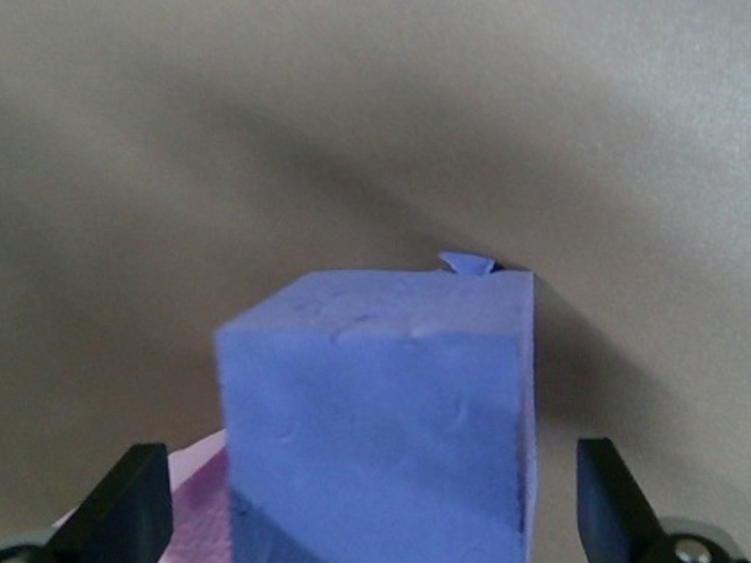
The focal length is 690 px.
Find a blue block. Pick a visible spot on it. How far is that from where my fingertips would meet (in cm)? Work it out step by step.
Where the fingertips would meet: at (375, 451), depth ≈ 16.4 cm
Blue block: at (378, 385), depth ≈ 12.5 cm
Ahead = object depth − fingertip depth = 12.5 − 16.4 = -3.9 cm
Right of the fingertips ≈ 0.3 cm
Down from the fingertips ≈ -2.6 cm
Total distance = √(ahead² + right² + down²) = √((-3.9)² + 0.3² + (-2.6)²) = 4.7 cm
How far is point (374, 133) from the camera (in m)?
0.185
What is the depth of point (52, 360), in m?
0.217
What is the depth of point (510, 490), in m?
0.122
